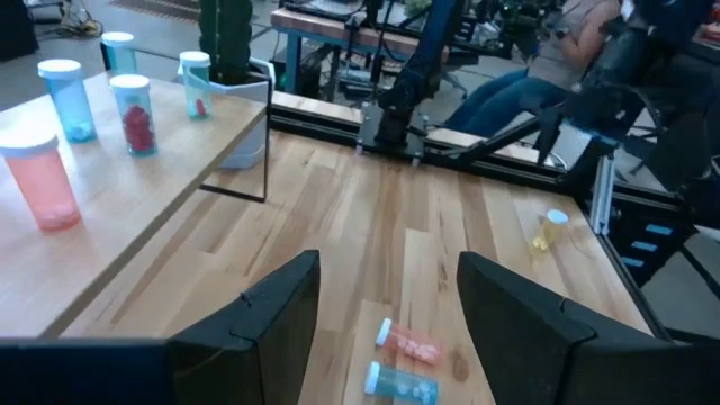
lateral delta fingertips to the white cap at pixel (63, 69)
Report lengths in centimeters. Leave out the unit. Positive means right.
-24.0
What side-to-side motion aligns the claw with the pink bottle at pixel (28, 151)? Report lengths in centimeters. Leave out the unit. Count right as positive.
-19.0
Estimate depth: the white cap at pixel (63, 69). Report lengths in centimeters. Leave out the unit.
27.6
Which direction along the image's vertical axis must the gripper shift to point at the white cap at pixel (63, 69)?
up
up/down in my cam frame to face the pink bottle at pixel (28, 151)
up
